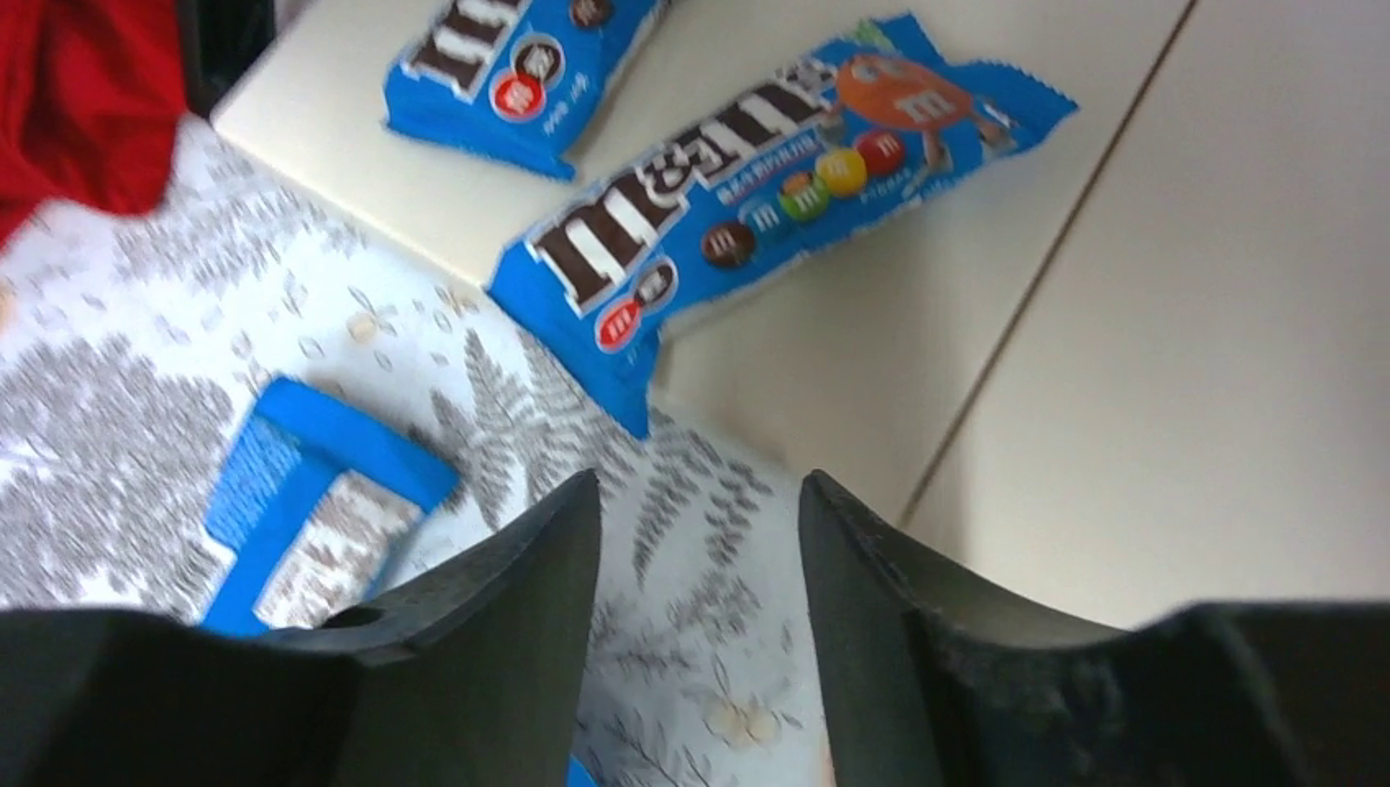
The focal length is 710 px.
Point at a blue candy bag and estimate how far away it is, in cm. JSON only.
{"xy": [871, 123], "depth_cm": 15.7}
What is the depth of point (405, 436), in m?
0.194
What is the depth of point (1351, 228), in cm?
16.6
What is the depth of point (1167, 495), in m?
0.155
